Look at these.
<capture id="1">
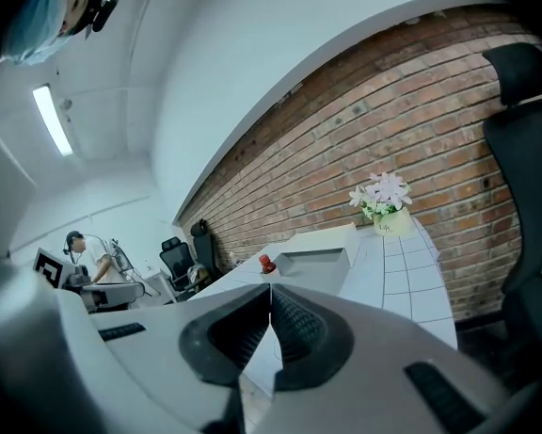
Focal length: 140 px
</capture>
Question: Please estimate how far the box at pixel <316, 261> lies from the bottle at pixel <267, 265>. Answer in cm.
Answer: 15.8

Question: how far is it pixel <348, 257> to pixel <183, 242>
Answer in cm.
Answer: 269.2

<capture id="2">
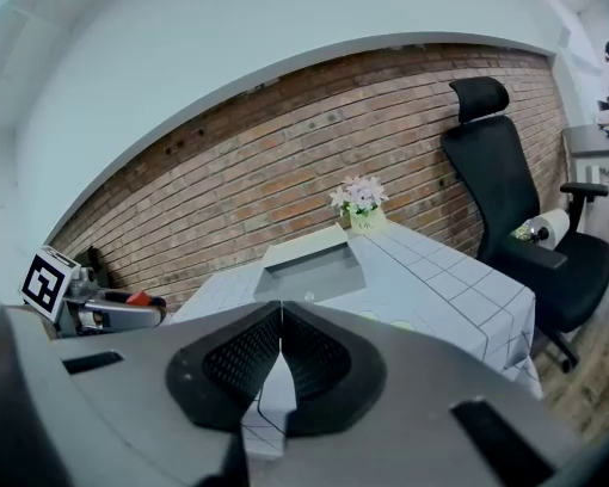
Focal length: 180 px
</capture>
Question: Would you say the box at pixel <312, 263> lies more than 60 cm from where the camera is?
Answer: No

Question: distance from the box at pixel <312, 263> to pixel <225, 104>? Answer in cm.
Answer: 72.0

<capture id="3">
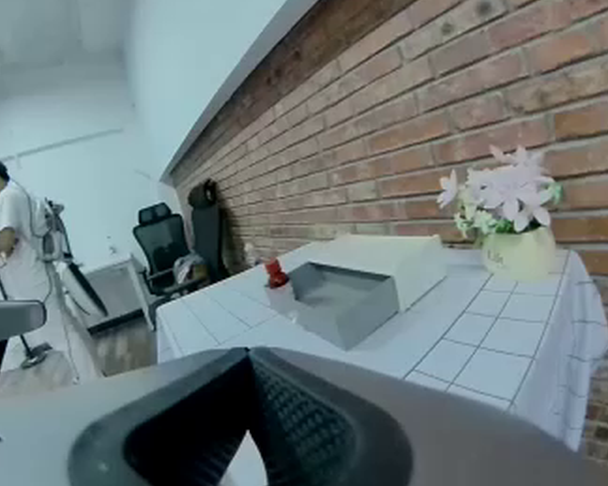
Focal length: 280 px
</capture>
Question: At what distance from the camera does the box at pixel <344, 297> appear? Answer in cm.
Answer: 54.7

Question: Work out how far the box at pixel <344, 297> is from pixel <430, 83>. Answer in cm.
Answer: 46.6

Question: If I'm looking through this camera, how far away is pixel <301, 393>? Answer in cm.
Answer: 8.1

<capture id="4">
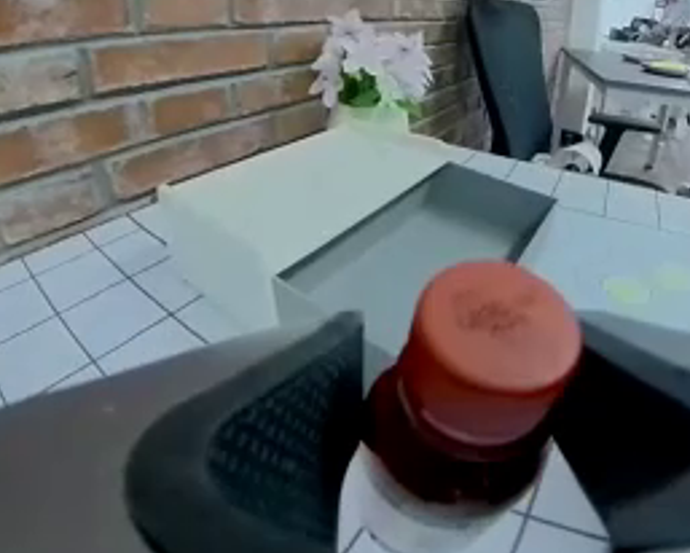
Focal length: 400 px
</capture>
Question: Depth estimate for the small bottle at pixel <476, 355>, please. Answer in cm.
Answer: 6.5

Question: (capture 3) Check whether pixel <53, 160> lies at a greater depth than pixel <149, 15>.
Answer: Yes

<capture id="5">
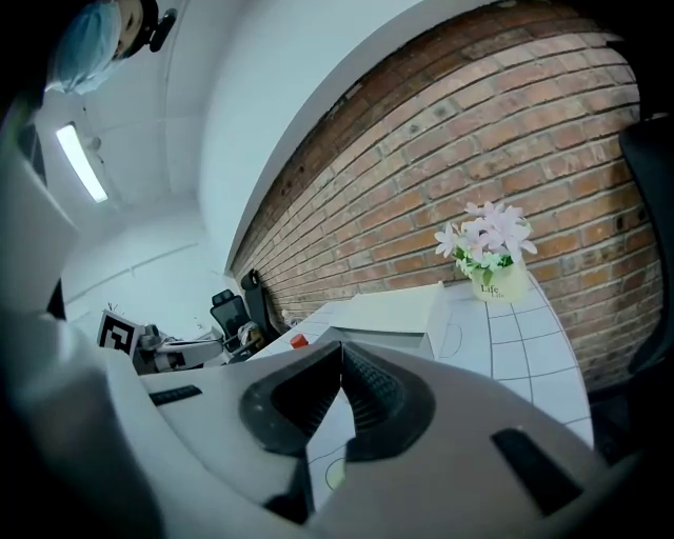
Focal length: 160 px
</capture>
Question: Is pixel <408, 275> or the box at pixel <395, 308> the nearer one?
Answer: box at pixel <395, 308>

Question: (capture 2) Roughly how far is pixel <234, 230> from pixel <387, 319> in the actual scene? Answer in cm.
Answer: 65.6

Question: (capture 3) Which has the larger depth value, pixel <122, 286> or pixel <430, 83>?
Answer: pixel <122, 286>

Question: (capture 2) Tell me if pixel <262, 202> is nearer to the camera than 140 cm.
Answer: Yes

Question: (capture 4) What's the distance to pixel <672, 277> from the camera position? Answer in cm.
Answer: 32.0

